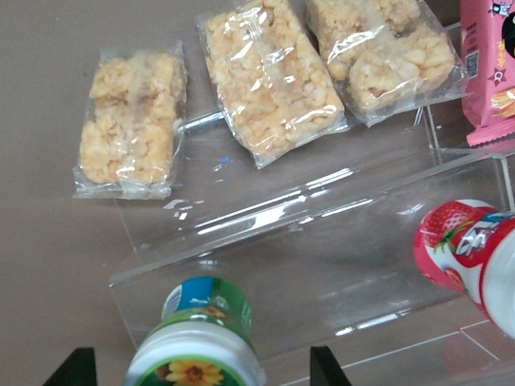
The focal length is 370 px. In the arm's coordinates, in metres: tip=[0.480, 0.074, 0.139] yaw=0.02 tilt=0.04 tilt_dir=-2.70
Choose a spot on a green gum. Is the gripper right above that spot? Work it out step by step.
Green gum: at (195, 380)
Spot straight below the gripper: (206, 350)
Offset right in the picture ≈ -0.002 m
Offset up in the picture ≈ -0.002 m
Picture right, in the arm's axes = (cos(yaw), sin(yaw)) = (cos(0.02), sin(0.02)) = (1.000, 0.020)
Picture up, in the arm's axes = (-sin(yaw), cos(yaw)) = (-0.020, 1.000)
Move = offset right × picture right + offset up × picture up = -0.002 × (1.000, 0.020) + (-0.002) × (-0.020, 1.000) = (-0.002, -0.002) m
Goal = tip + move = (0.480, 0.074) + (-0.002, -0.002) = (0.478, 0.072) m
Distance to move = √((-0.002)² + (-0.002)²) = 0.003 m
Lined up (within 0.02 m)? 0.003 < 0.02, so yes
